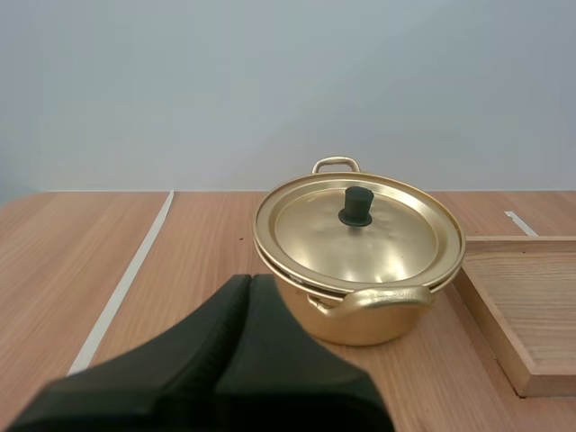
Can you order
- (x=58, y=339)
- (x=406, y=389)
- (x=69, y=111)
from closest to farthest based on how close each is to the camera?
(x=406, y=389)
(x=58, y=339)
(x=69, y=111)

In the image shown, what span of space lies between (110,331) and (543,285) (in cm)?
39.7

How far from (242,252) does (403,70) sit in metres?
0.29

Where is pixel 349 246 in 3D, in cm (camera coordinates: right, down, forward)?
(4.2, 2.4, 26.5)

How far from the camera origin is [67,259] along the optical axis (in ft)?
1.20

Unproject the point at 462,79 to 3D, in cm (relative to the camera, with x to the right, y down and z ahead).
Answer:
(20.8, -16.8, 43.1)

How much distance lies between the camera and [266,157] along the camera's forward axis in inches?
18.86

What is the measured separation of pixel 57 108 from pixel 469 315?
1.714 ft

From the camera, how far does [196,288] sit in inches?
13.16

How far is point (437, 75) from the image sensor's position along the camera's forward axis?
1.404 feet

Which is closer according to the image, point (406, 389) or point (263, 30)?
point (406, 389)

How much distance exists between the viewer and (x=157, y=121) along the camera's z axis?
449mm

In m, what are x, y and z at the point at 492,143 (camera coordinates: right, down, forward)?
(0.271, -0.098, 0.476)

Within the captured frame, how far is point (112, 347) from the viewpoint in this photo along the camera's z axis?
27.3cm

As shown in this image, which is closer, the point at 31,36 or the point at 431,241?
the point at 431,241

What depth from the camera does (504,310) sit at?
30.8 centimetres

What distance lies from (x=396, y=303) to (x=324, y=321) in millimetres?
74

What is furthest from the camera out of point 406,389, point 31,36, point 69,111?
point 69,111

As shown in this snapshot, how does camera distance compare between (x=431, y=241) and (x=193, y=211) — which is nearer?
(x=431, y=241)

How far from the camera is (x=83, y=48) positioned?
40.1cm

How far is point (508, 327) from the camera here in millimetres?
268

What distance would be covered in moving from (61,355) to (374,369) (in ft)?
0.79

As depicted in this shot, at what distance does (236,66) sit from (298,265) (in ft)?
0.92
